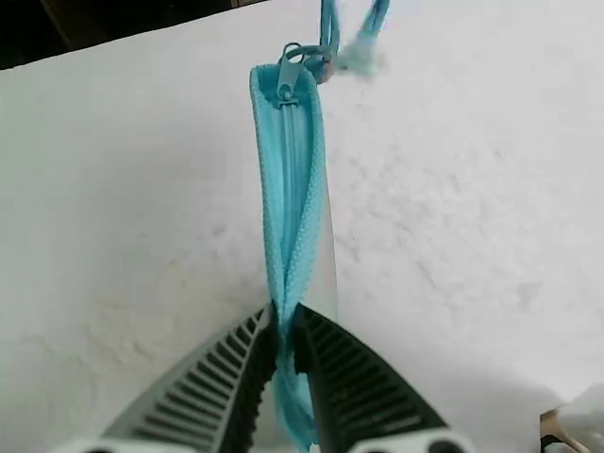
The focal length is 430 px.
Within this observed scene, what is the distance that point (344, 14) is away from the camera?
499 millimetres

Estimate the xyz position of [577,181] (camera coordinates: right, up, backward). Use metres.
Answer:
(0.254, 0.042, -0.394)

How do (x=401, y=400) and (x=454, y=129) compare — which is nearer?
(x=401, y=400)

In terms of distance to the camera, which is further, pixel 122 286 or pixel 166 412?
pixel 122 286

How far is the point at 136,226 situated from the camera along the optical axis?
1.218 feet

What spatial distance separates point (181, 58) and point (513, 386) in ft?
1.452

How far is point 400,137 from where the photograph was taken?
418 mm

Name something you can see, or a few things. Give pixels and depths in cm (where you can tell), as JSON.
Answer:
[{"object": "white table", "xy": [124, 209], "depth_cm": 38.0}, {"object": "pouch", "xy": [293, 198]}]

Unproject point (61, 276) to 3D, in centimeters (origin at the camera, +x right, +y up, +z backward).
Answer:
(-19.7, -4.1, -35.1)

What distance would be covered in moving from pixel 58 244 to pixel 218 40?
278mm

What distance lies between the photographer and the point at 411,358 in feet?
1.068

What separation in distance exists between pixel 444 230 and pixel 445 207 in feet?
0.079

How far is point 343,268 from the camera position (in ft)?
1.172

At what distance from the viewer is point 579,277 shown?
351 millimetres

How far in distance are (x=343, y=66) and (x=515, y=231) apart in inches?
9.60

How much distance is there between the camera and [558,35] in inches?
18.84

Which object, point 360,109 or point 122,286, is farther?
point 360,109

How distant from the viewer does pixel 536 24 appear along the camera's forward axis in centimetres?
48.7
